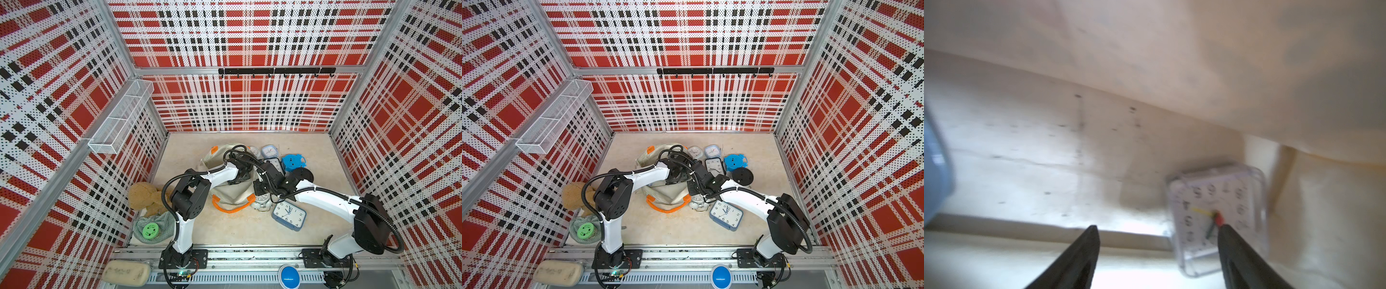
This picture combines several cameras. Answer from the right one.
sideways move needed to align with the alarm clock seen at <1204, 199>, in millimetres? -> Right: 34 mm
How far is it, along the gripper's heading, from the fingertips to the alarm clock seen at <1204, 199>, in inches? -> 1.0 in
